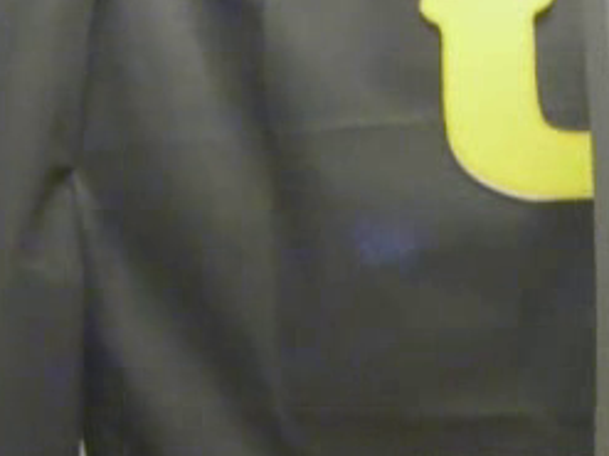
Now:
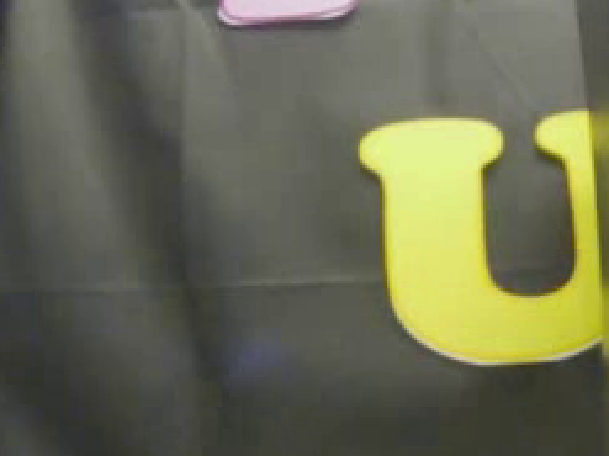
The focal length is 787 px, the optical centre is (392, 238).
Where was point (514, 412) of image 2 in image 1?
[561, 245]
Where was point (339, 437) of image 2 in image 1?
[398, 270]
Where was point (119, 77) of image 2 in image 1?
out of view
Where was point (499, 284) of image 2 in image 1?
[549, 122]
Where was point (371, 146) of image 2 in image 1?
[430, 1]
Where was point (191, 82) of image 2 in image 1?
out of view
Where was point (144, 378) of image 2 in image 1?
[228, 216]
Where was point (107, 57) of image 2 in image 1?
out of view
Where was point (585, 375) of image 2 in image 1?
out of view
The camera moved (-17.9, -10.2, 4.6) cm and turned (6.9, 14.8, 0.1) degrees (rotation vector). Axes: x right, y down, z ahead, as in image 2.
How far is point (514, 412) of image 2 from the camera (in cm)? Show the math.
In image 1: (561, 245)
Lens distortion: too large to triangulate
Estimated depth ≈ 88.4 cm
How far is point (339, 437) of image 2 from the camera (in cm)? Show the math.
In image 1: (398, 270)
Lens distortion: too large to triangulate
Estimated depth ≈ 89.2 cm
